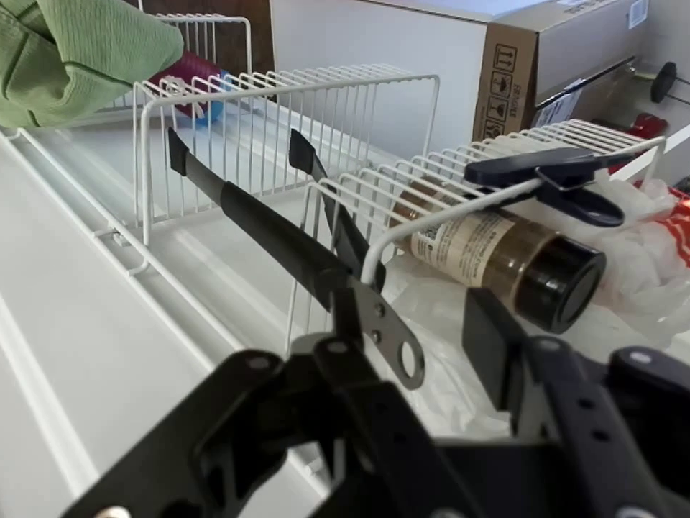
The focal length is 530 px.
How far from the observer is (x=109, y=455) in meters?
0.24

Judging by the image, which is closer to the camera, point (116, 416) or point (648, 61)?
point (116, 416)

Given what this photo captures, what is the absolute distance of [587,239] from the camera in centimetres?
29.4

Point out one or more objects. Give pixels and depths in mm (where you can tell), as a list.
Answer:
- spice jar (479, 245): 261 mm
- top wire basket (465, 208)

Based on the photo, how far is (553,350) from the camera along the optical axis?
0.13 meters

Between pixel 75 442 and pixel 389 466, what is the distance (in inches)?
8.55

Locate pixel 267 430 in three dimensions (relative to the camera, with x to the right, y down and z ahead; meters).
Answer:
(-0.017, 0.038, 0.115)

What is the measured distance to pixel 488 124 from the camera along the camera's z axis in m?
1.15

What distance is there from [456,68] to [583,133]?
873mm

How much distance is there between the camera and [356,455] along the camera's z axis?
0.297 ft

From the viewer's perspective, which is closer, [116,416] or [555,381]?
[555,381]

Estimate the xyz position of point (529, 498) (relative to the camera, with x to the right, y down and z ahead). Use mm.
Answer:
(29, 38, 84)

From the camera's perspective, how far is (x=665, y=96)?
4.453 feet

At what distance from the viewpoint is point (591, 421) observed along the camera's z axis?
0.307 ft

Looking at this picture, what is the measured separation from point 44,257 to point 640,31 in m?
1.38

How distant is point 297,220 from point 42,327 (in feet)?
0.74

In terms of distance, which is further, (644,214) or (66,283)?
(66,283)

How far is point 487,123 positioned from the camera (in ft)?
3.77
